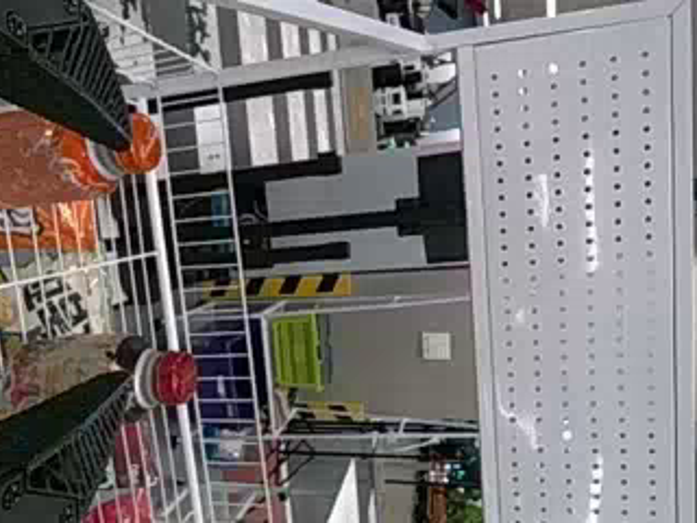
(1) Range to the spot at [423, 351]?
Solution: 7.2 ft.
(2) Checking: how far is the spot at [360, 358] from my camera right now?
Solution: 7.4 ft.
(3) What's the z-distance of the spot at [447, 160] from the camera?
Solution: 4.8 ft.
(4) Estimate the camera's range to the spot at [11, 347].
Solution: 1.6 ft.
(5) The spot at [358, 214] is how far from the camera?
Solution: 4.6 ft.
